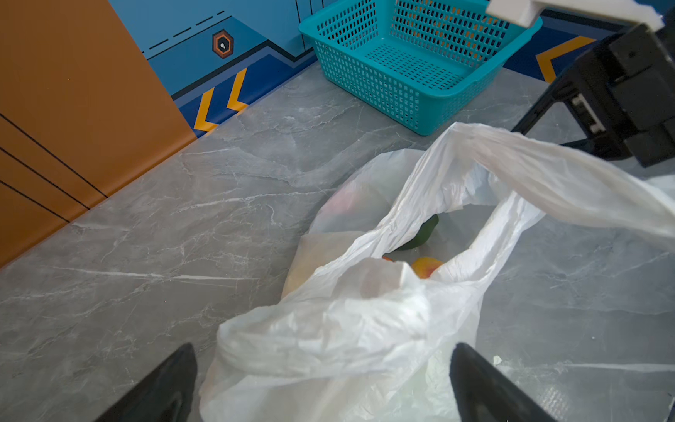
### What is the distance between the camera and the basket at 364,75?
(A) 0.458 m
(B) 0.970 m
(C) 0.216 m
(A) 0.458 m

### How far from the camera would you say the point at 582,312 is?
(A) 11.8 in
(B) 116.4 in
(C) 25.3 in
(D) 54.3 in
(A) 11.8 in

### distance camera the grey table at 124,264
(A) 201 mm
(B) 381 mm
(B) 381 mm

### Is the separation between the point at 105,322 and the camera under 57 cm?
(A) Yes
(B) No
(A) Yes

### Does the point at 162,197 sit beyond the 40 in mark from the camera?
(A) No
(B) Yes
(A) No

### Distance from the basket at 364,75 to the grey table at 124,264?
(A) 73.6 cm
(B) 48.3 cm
(B) 48.3 cm

